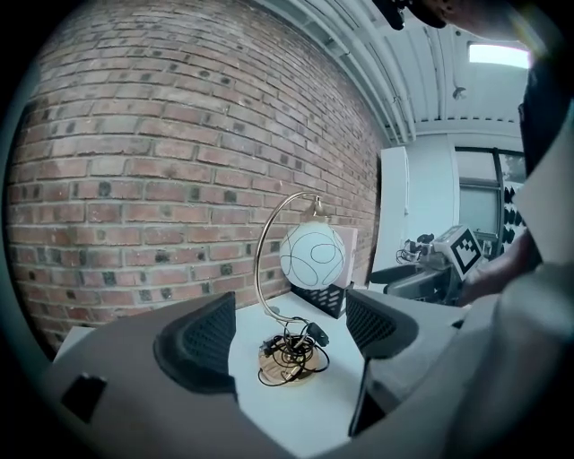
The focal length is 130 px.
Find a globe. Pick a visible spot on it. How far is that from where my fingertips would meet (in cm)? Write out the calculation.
Where the fingertips would meet: pixel (297, 290), depth ~ 11.0 cm
Globe: pixel (311, 251), depth ~ 21.2 cm
Forward = object depth - fingertip depth = 21.2 - 11.0 = 10.2 cm
Right of the fingertips ~ 3.0 cm
Down from the fingertips ~ -1.6 cm
Total distance = sqrt(forward**2 + right**2 + down**2) = sqrt(10.2**2 + 3.0**2 + (-1.6)**2) = 10.8 cm
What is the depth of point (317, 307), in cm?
48.2
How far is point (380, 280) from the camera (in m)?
0.252
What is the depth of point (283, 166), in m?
0.506
